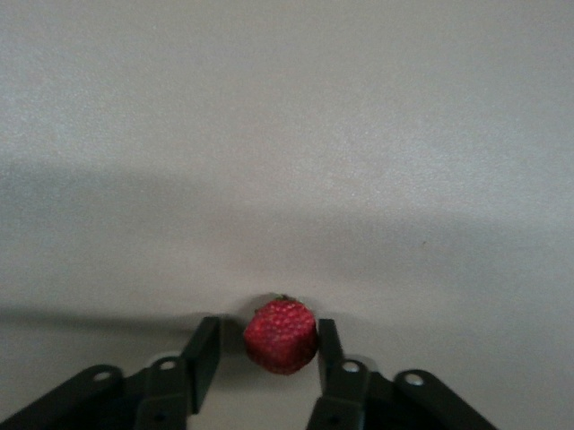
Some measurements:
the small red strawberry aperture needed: 1.2 inches
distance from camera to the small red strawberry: 5.5 inches
